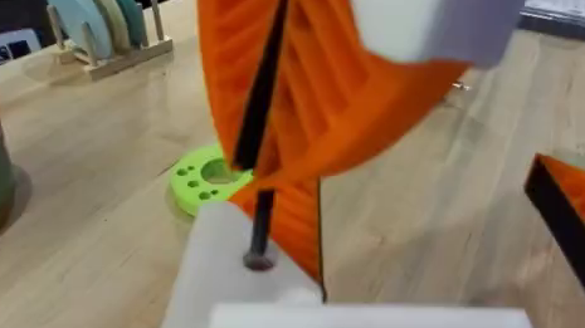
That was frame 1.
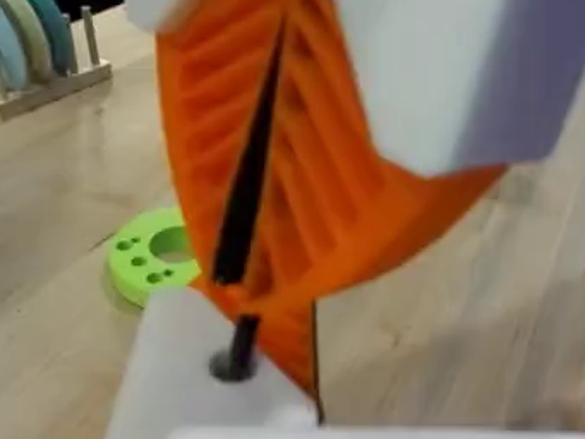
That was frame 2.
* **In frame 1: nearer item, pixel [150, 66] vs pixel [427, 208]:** pixel [427, 208]
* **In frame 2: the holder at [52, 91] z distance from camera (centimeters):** 59.9
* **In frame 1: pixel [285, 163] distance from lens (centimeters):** 13.2
